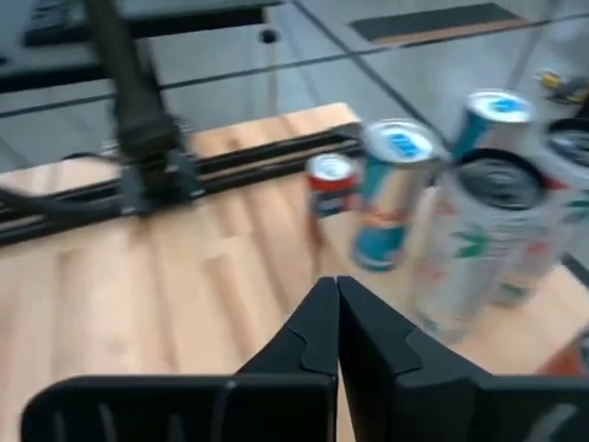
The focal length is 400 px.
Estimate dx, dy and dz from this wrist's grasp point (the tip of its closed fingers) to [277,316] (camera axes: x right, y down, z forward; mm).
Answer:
(-33, 101, 394)

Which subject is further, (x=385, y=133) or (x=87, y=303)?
(x=87, y=303)

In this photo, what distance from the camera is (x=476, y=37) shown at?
302.1 centimetres

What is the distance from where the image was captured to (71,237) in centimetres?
59.9

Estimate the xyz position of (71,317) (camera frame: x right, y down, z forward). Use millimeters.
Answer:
(-284, 123, 507)

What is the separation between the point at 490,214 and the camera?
0.213 m

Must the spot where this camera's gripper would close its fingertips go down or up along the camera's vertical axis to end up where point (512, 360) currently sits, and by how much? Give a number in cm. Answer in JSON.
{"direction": "down", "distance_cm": 9.1}

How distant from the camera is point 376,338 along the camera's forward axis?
0.069m

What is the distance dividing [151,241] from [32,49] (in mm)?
617

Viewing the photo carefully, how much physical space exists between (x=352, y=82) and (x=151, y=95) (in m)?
2.199

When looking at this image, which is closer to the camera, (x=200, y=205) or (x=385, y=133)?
(x=385, y=133)

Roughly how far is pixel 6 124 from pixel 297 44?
194.4 centimetres

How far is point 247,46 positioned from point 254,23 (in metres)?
2.217

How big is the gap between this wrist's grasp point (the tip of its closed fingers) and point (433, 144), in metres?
0.211

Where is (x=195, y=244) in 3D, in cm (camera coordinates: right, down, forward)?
(-14.5, 3.5, 58.6)

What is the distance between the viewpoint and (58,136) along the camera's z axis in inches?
85.57

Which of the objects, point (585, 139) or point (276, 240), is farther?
point (276, 240)

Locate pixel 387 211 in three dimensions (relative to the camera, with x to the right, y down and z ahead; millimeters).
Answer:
(72, -7, 307)

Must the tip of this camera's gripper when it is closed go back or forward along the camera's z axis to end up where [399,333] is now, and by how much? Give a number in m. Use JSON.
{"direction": "back", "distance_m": 0.038}

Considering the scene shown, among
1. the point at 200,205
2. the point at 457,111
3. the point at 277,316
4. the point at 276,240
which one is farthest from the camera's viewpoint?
the point at 457,111

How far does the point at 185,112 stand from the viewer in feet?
7.693

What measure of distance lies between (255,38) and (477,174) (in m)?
3.153

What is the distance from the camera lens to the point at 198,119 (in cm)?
228.3

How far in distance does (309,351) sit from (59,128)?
2.587 metres

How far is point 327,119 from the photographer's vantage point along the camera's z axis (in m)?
0.801

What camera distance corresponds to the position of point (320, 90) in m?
2.490

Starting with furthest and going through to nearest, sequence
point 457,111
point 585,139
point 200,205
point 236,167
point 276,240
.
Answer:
point 457,111, point 236,167, point 200,205, point 276,240, point 585,139
